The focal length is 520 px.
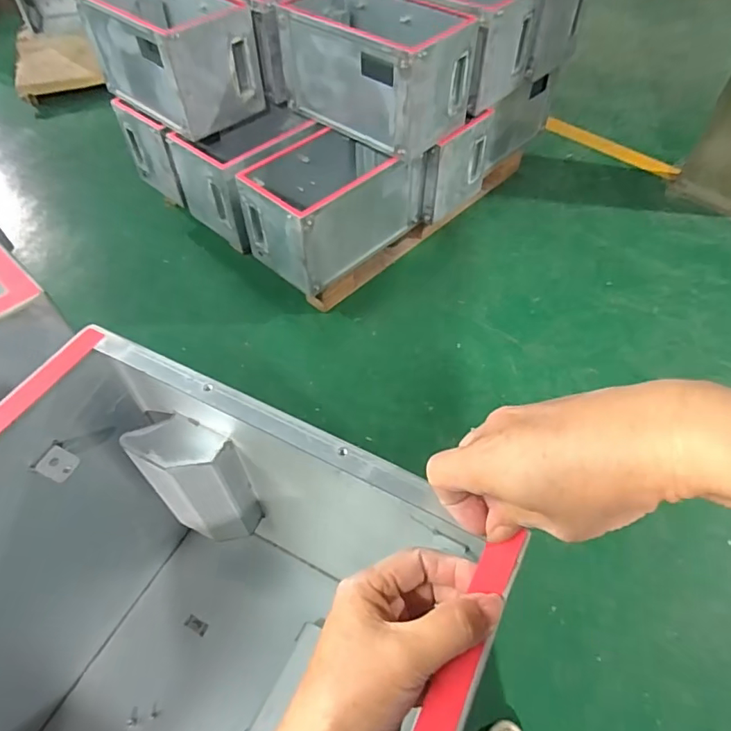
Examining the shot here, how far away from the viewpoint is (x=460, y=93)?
1.601 meters

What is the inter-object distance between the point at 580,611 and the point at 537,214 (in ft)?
4.743

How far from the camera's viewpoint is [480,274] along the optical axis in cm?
190.5

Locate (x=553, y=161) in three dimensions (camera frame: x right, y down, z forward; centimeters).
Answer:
(85.4, -93.0, 237.0)

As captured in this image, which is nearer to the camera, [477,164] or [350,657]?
[350,657]

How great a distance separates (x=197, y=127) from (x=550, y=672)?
1.789 meters

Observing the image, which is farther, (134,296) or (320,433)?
(134,296)

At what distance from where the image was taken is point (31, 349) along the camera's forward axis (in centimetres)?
37.8

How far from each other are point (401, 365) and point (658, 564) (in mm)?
863

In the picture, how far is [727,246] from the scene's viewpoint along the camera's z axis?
6.433 ft

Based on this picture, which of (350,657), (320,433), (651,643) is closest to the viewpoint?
(350,657)

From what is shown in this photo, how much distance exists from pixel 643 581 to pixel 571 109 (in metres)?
2.075

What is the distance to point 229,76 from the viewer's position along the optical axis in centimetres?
164.0

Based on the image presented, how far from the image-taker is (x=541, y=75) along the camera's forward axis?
1.959 metres

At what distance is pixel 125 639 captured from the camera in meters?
0.510

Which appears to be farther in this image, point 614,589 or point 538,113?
point 538,113

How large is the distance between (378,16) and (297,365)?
1164 mm

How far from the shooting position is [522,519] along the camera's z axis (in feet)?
0.773

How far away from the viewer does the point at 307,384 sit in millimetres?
1615

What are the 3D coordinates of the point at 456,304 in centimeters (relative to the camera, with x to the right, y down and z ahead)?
(31.7, -21.5, 182.1)

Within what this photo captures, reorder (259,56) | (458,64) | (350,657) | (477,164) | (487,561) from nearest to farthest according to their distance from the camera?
(350,657)
(487,561)
(458,64)
(259,56)
(477,164)

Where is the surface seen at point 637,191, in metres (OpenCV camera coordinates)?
(1.145, -0.734, 2.190)

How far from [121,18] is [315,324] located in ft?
3.564
